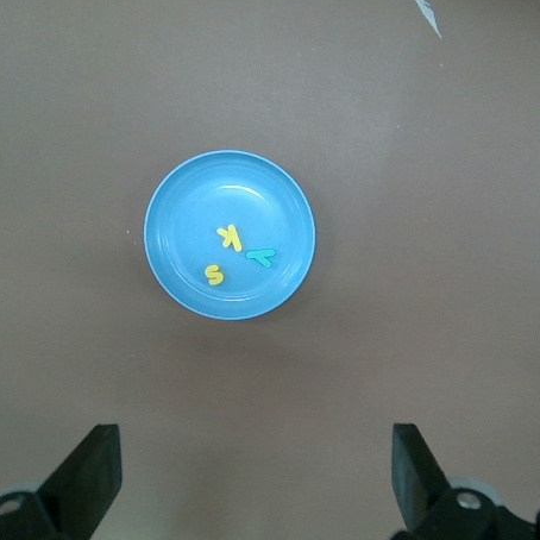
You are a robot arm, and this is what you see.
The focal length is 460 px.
Prompt: What does the blue plate measure across?
A) 1.009 meters
B) 0.198 meters
C) 0.587 meters
D) 0.341 meters
Response: B)

Prompt: What's the z-distance of the blue plate from the camera?
A) 0.271 meters
B) 2.217 meters
C) 1.100 meters
D) 0.546 meters
Response: D)

